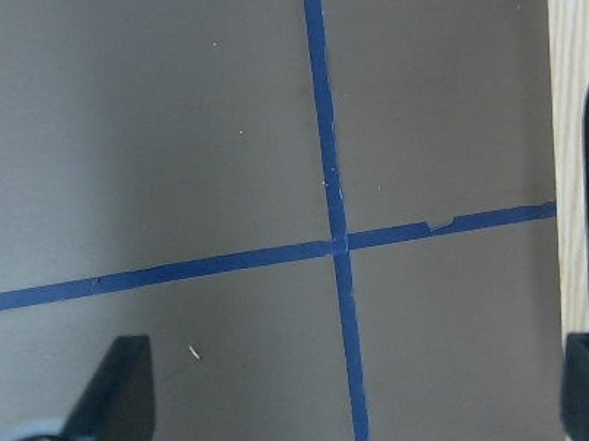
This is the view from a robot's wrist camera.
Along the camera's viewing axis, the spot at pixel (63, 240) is 37 cm out.
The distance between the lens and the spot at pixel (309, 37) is 37 cm.
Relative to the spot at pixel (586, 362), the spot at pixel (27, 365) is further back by 25 cm.
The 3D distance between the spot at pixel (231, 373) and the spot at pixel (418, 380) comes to 11 cm.
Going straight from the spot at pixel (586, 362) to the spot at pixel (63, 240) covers 30 cm.
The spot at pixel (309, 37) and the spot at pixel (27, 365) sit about 24 cm from each other.
